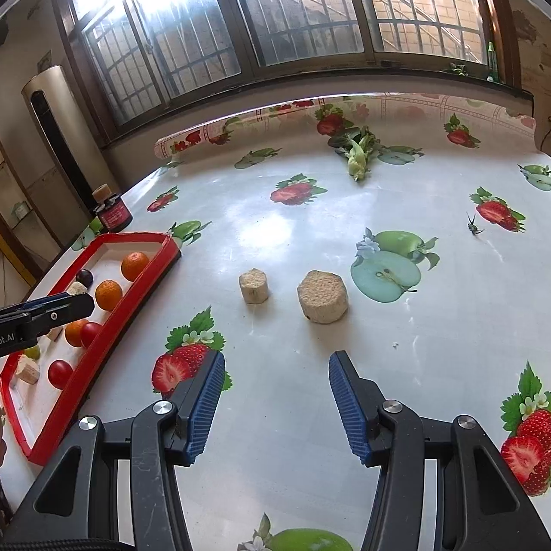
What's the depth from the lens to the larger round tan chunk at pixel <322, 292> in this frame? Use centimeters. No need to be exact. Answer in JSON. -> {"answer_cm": 18}
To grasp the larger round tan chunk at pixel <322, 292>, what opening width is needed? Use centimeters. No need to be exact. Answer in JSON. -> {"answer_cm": 3}
